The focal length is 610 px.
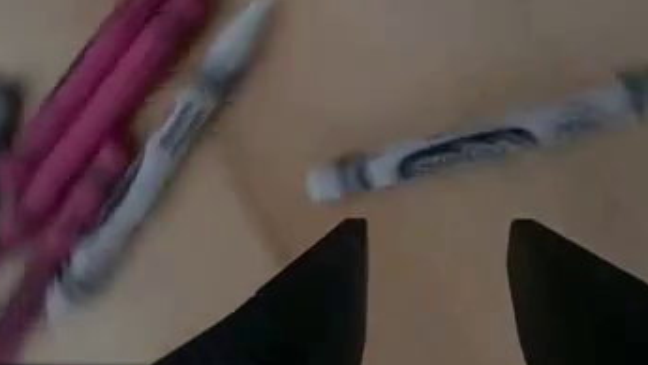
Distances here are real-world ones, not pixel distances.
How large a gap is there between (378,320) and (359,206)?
1.06 inches

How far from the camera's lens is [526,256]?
9.2 cm

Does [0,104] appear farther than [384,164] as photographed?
Yes

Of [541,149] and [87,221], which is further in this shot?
[87,221]

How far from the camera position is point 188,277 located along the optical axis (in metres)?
0.153

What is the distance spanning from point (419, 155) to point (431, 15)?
1.17 inches

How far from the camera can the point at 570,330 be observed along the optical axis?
78mm

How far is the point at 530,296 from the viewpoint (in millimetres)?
92

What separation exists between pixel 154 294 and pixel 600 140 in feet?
0.363

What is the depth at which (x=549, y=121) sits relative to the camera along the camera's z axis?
0.123 m

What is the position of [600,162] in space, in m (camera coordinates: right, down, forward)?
(0.058, -0.004, 0.122)

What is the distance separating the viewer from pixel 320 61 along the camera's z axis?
0.443ft

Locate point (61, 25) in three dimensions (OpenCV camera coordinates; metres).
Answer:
(-0.063, -0.038, 0.151)

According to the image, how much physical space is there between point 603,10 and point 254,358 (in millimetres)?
99

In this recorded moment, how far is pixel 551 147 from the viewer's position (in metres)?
0.124

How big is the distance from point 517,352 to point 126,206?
9.6 centimetres

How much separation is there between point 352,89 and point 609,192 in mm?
59

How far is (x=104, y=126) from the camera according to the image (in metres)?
0.147

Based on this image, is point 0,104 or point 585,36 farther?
point 0,104

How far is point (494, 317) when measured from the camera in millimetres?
134

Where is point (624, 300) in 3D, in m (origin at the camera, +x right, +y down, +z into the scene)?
(0.036, 0.014, 0.071)
